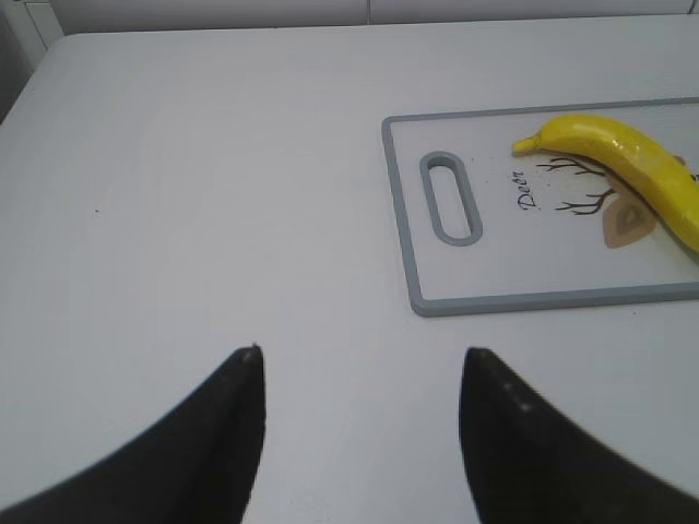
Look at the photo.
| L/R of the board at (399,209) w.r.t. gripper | right |
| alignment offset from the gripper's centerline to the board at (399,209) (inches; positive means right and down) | 1.4, 2.3 |
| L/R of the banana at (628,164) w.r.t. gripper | right |
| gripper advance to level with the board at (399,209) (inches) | 13.4 |
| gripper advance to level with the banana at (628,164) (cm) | 34.4 |
